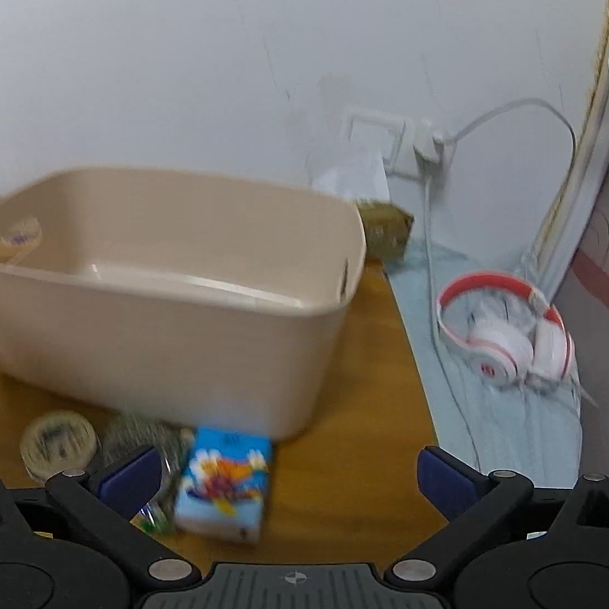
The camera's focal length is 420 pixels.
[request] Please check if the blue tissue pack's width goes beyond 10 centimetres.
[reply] no
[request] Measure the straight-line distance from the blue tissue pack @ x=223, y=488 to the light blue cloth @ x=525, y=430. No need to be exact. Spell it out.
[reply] forty centimetres
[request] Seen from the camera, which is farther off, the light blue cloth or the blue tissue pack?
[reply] the light blue cloth
